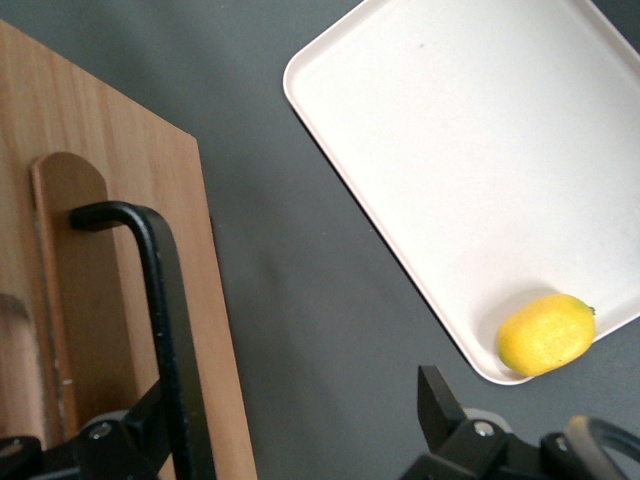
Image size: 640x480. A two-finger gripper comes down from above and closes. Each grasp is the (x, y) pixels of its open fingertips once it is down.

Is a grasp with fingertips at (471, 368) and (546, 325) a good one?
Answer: No

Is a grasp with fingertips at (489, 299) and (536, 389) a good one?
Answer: Yes

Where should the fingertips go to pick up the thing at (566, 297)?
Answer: [[502, 294], [571, 372]]

